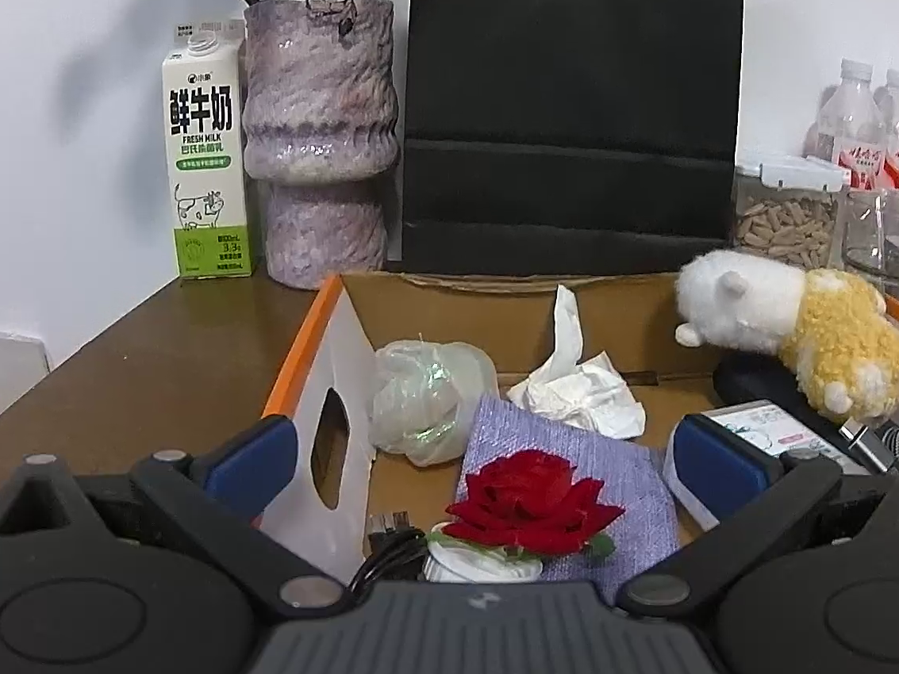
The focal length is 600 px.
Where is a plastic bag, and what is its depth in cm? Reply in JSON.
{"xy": [428, 393], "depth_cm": 25.0}
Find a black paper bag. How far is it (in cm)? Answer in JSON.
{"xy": [571, 84], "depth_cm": 42.5}
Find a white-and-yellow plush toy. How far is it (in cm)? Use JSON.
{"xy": [801, 338], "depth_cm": 26.5}
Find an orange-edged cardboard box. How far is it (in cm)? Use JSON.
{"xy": [301, 354], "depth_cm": 23.1}
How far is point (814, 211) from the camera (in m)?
0.440
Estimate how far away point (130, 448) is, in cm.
27.1
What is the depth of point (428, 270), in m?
0.469
